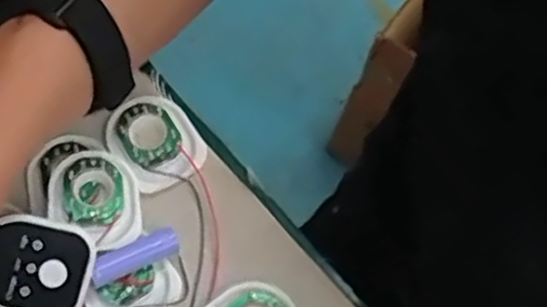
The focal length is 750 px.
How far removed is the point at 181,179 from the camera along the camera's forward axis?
0.412 metres

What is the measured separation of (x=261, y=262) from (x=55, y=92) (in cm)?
15.0

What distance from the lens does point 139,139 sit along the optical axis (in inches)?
16.57

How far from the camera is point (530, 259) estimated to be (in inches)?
15.32

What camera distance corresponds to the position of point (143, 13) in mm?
378

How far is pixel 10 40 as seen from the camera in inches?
12.28

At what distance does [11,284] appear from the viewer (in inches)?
13.61

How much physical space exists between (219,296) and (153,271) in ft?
0.119

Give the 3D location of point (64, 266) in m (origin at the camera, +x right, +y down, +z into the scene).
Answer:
(-0.100, 0.055, 0.351)

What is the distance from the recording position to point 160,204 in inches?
15.96

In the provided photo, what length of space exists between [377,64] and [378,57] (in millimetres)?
10

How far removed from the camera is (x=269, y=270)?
400 mm

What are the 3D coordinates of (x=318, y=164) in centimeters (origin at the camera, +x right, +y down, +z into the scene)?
(8.0, 2.0, 143.0)

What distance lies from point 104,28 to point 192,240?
0.128 metres

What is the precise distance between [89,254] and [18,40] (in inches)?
4.30

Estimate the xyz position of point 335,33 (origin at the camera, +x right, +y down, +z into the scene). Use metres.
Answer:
(0.126, -0.252, 1.616)

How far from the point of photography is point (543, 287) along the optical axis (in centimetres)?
39.1

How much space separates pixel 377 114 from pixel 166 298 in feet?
2.748
